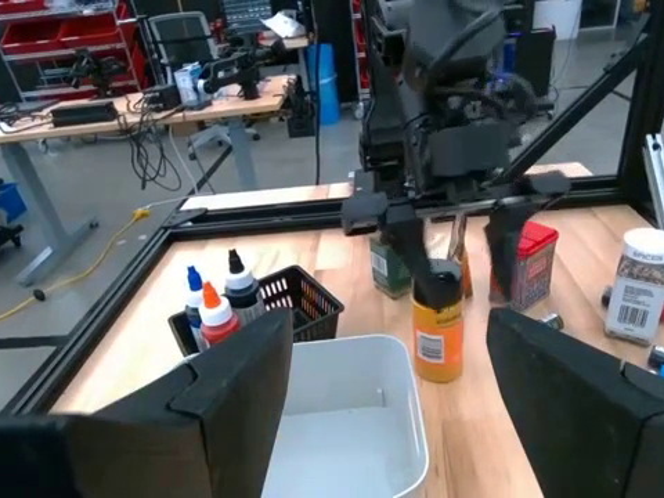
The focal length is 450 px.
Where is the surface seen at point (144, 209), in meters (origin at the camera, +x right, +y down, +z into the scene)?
(-1.249, -0.263, 3.046)

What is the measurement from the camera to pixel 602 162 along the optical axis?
8.857ft

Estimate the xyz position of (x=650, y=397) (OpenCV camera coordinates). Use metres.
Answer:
(0.045, 0.021, 0.060)

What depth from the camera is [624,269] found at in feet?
1.300

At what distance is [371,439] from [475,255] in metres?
0.313

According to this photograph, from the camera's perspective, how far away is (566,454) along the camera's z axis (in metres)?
0.073

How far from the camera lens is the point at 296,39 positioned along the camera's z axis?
3.428m

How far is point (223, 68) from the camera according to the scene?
6.182 ft

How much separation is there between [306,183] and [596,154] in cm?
191.8

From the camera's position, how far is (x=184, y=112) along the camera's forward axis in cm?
192.7

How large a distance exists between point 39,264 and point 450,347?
105.59 inches

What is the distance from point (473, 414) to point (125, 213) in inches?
122.62

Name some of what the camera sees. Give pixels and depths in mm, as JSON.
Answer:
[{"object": "orange spice jar", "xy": [439, 332], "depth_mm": 387}]

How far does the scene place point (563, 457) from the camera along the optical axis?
7.4 cm

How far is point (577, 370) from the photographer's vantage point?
7.0cm

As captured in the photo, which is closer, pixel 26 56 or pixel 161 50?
pixel 161 50

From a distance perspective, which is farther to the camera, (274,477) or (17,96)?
(17,96)

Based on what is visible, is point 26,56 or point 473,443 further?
point 26,56
